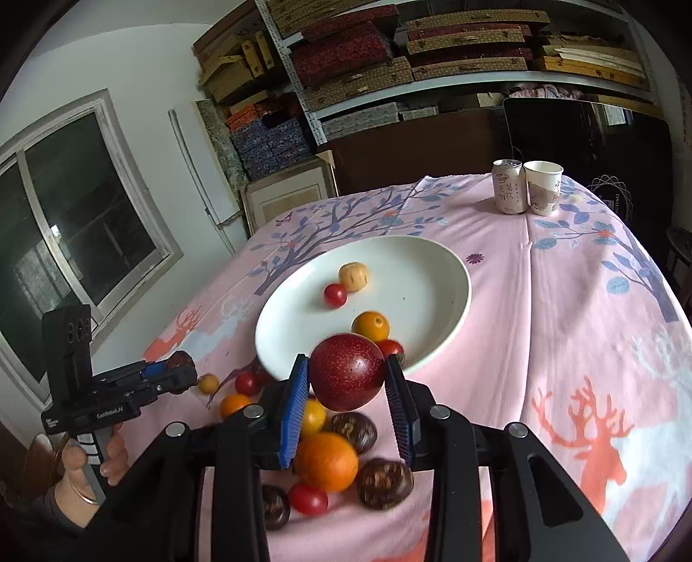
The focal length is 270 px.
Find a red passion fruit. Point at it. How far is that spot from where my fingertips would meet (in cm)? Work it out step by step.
Where the fingertips would meet: at (350, 368), depth ≈ 12.9 cm
Red passion fruit: at (347, 372), depth ≈ 11.0 cm
Ahead = object depth − fingertip depth = 11.0 − 12.9 = -1.9 cm
Right of the fingertips ≈ -0.1 cm
Down from the fingertips ≈ -0.4 cm
Distance = √(ahead² + right² + down²) = √((-1.9)² + (-0.1)² + (-0.4)²) = 1.9 cm
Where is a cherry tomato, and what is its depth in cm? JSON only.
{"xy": [335, 295], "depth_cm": 32.9}
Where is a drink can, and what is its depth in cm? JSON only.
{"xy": [509, 186], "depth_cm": 36.4}
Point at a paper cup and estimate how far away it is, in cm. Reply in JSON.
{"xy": [543, 187], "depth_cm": 32.2}
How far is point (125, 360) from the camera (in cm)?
92.3
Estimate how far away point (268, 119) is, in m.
1.341
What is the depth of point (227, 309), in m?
0.450
